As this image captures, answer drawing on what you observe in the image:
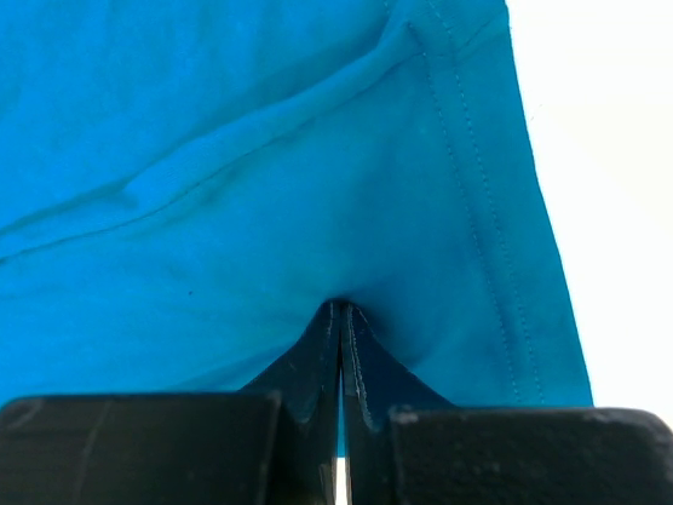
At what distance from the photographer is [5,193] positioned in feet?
0.498

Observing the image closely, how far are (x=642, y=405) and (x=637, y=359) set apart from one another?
0.061 feet

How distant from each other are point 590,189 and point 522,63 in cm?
4.0

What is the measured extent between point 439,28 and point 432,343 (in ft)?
0.287

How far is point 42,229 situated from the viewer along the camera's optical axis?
0.502ft

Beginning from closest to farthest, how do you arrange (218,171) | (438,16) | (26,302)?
(438,16) → (218,171) → (26,302)

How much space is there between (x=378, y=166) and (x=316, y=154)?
1.7 centimetres

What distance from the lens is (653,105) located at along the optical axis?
121mm

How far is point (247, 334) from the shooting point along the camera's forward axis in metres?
0.156

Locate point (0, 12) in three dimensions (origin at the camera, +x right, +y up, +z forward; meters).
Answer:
(-0.094, 0.067, 0.134)

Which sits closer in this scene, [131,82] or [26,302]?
[131,82]

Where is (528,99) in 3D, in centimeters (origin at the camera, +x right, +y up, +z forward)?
(5.0, 4.0, 12.4)

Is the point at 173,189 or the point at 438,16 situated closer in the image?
the point at 438,16

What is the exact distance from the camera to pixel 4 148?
148mm

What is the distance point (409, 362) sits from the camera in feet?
0.486

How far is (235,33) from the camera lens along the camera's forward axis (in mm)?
127

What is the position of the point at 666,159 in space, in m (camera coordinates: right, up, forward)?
(0.089, 0.025, 0.125)

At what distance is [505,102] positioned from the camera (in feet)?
0.399

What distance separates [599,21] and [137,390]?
0.183 metres

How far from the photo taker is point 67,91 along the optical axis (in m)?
0.139

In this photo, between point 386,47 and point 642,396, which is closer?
point 386,47

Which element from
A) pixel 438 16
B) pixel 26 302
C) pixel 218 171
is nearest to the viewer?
pixel 438 16

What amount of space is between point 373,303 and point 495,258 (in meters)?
0.038
